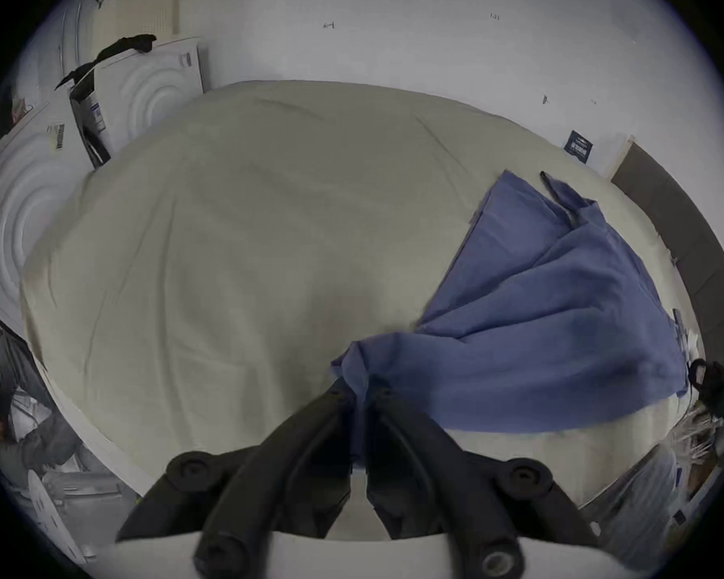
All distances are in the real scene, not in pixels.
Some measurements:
The vector from pixel (242, 134) to pixel (251, 312) has a length of 319 mm.
Out of pixel (481, 179) and pixel (282, 295), closest to the camera is pixel (282, 295).
In the depth comparison of pixel (251, 312) and pixel (461, 310), the closer one is pixel (251, 312).
The distance from the camera to pixel (379, 283) is 165 mm.
